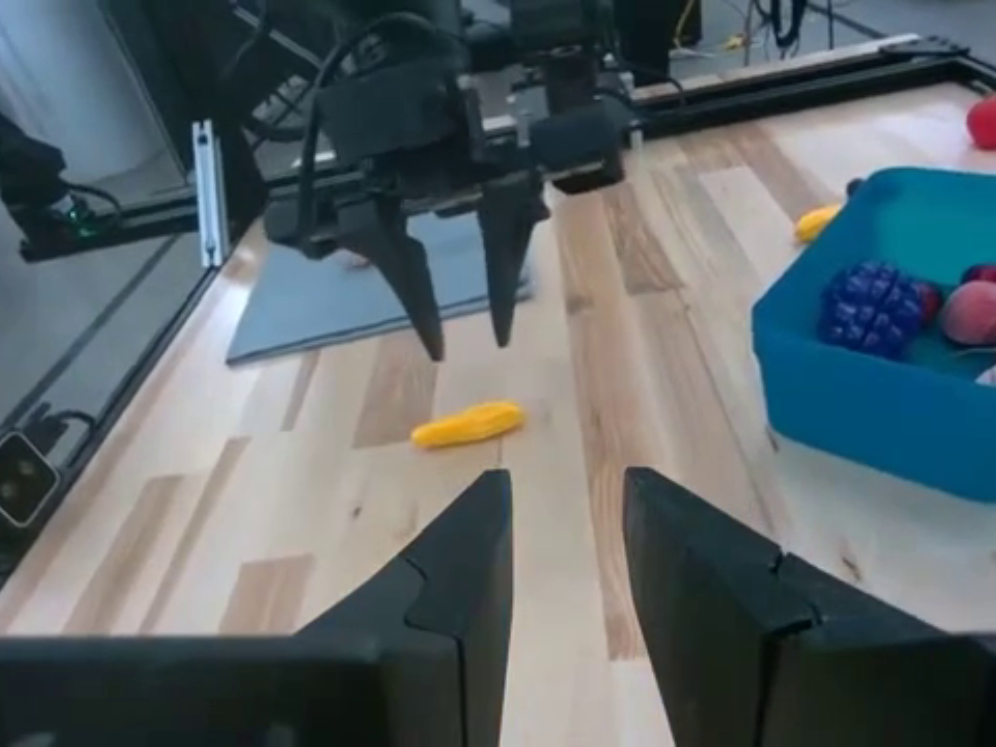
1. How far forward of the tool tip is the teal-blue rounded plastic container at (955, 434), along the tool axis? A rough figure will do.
Around 15 cm to go.
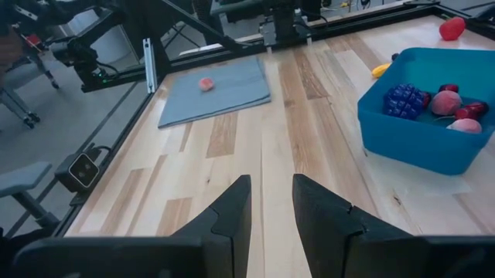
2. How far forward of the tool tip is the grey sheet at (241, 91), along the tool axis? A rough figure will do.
Around 44 cm to go.
